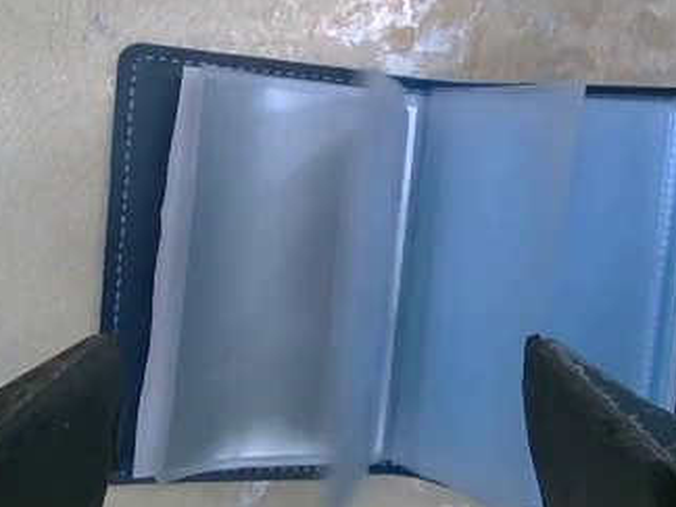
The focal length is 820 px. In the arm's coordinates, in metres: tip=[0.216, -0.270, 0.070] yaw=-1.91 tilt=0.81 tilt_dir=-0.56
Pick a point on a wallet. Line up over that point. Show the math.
Wallet: pixel (341, 245)
Where the gripper would land: (284, 311)
Offset right in the image ≈ 0.014 m
Offset up in the image ≈ 0.015 m
Image right, in the arm's axes = (cos(yaw), sin(yaw)) = (cos(-1.91), sin(-1.91)) = (-0.333, -0.943)
Image up, in the arm's axes = (-sin(yaw), cos(yaw)) = (0.943, -0.333)
Move = offset right × image right + offset up × image up = 0.014 × (-0.333, -0.943) + 0.015 × (0.943, -0.333) = (0.009, -0.018) m
Goal = tip + move = (0.216, -0.270) + (0.009, -0.018) = (0.225, -0.288) m
Length of the move = √(0.009² + (-0.018)²) = 0.02012 m
Lined up already (within 0.02 m)? 0.02012 ≥ 0.02, so no
